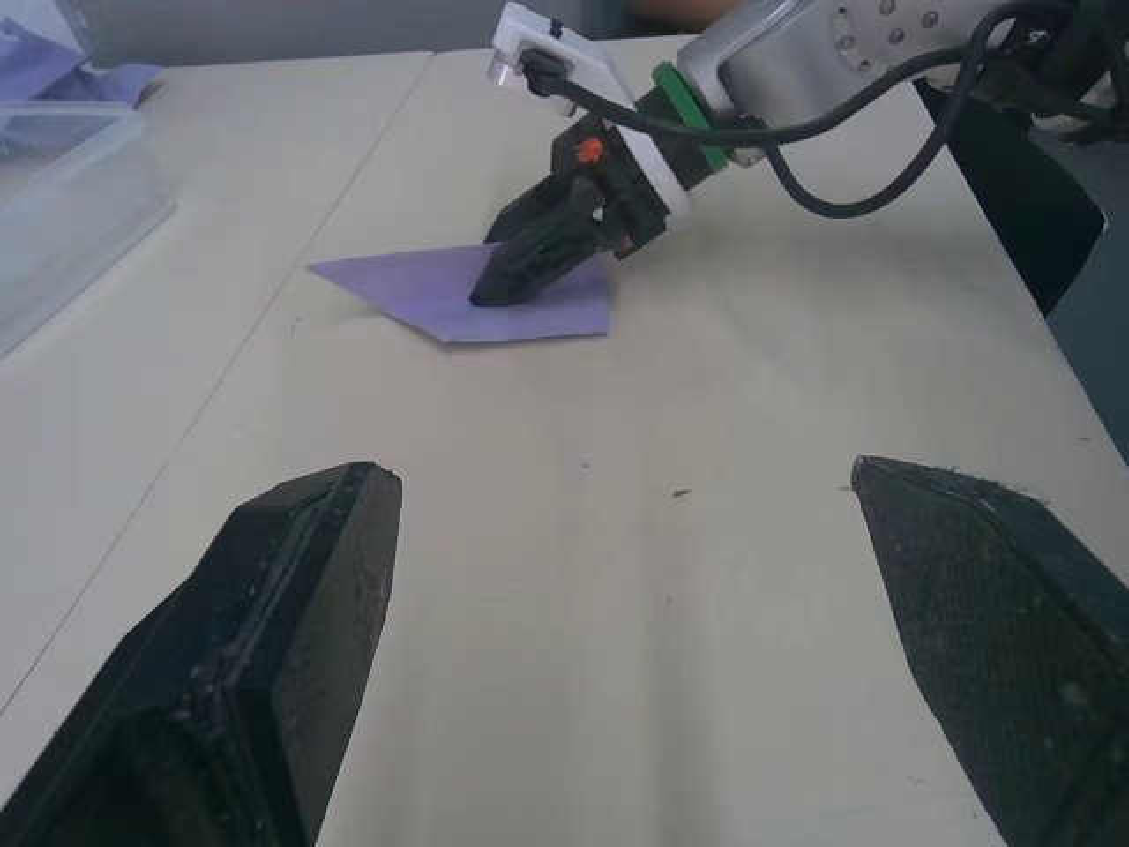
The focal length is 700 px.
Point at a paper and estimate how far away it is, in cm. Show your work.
Location: (420, 286)
Edges: (460, 247), (460, 341)
Apparent size = 341 − 247 = 94 px
True size ≈ 4.9 cm
Depth = focal length × true size ÷ apparent size = 700 × 4.9 ÷ 94 = 36.5 cm
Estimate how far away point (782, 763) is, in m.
0.20
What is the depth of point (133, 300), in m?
0.41
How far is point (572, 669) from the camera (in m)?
0.23
